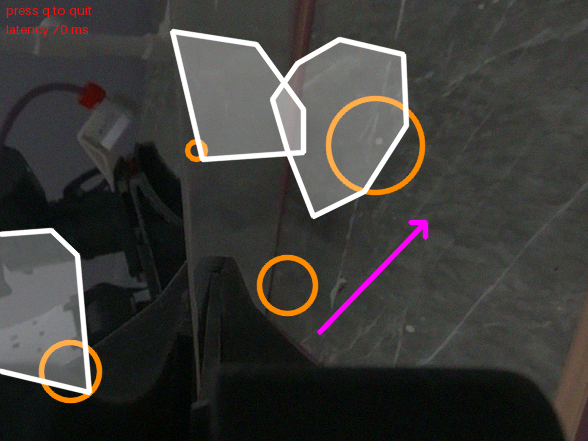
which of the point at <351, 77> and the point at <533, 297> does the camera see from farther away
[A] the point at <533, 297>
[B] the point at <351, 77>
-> B
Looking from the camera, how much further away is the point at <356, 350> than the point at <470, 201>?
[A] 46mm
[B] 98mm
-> B
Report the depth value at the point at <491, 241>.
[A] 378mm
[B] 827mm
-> A
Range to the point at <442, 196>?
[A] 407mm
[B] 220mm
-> A
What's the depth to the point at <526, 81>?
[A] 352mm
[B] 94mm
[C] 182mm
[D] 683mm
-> A
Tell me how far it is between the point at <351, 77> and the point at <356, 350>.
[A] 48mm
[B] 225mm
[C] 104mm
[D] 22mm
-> B
